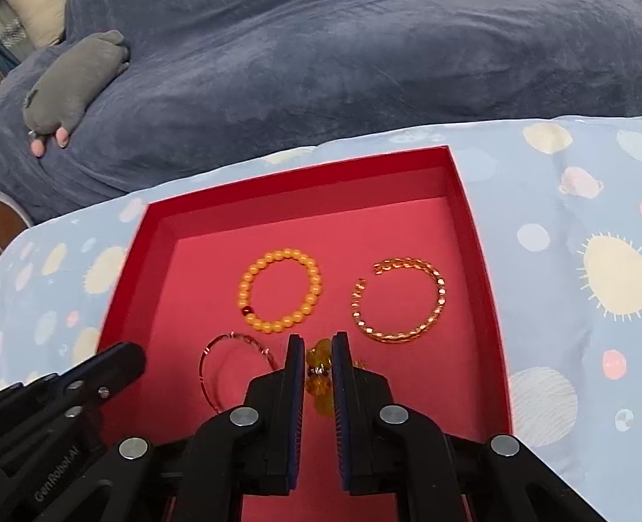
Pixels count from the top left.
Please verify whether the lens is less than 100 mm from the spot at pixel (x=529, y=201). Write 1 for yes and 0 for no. 0
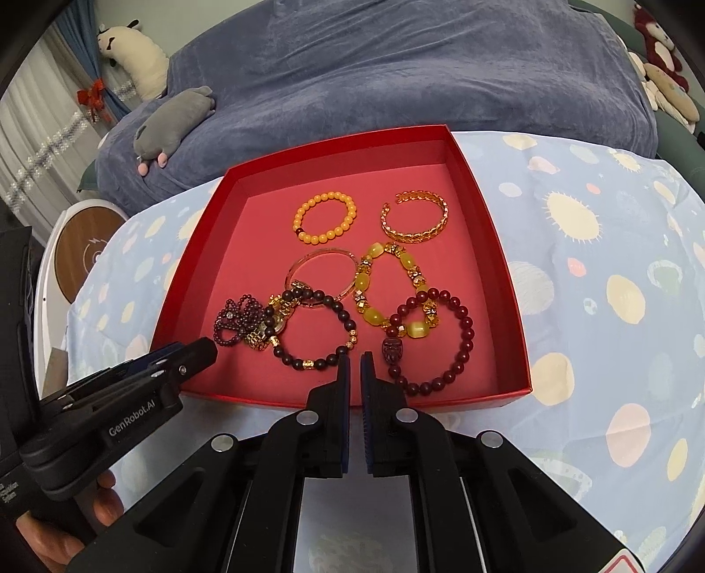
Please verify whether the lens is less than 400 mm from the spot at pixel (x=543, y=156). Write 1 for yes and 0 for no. 1
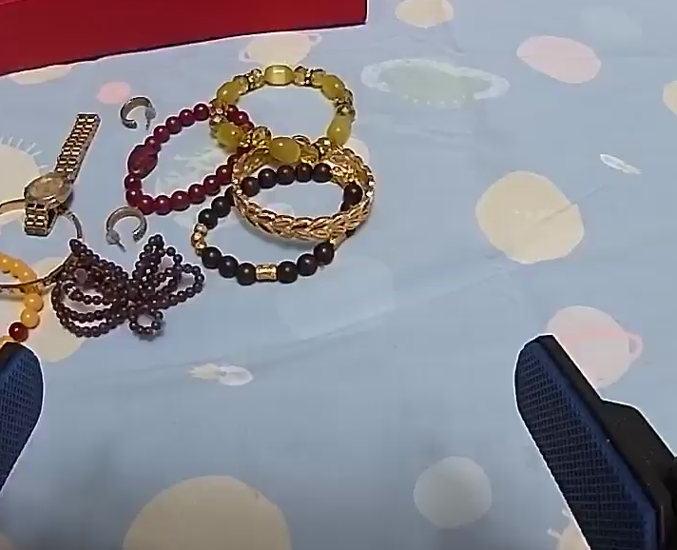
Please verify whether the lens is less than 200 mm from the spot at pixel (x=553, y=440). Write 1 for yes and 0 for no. 1
